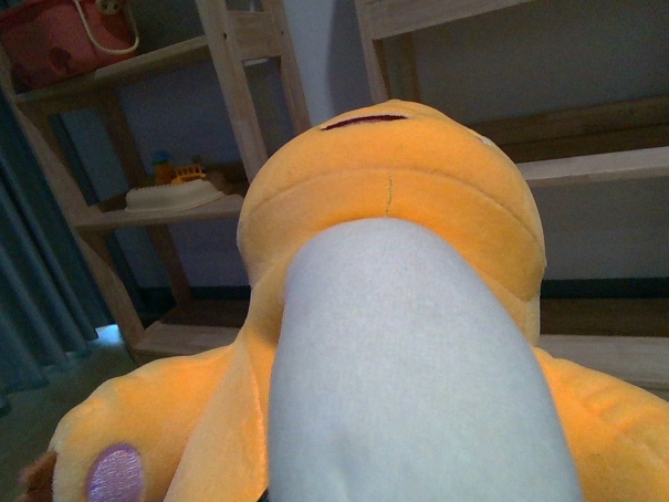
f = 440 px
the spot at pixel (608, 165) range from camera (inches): 23.1
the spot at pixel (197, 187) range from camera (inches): 35.5
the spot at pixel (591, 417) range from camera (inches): 3.7
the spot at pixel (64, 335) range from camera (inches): 59.3
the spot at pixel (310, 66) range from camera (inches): 35.4
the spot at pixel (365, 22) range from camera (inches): 27.7
